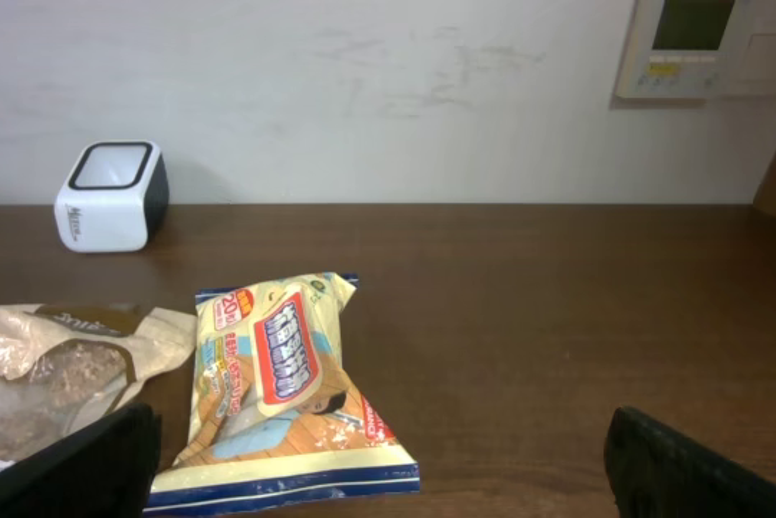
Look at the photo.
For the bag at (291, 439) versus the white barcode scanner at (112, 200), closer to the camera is the bag.
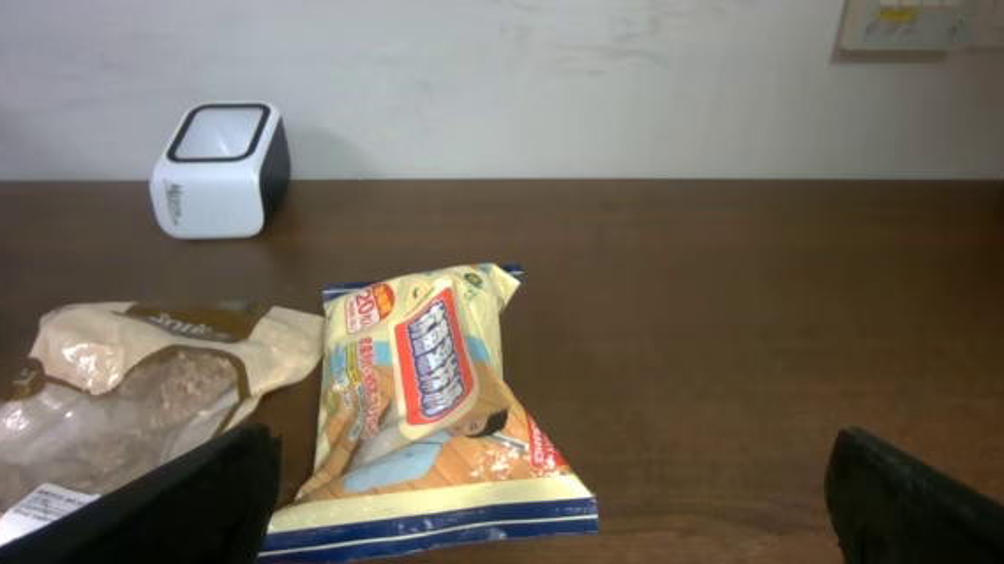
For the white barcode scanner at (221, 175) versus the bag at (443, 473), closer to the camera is the bag.
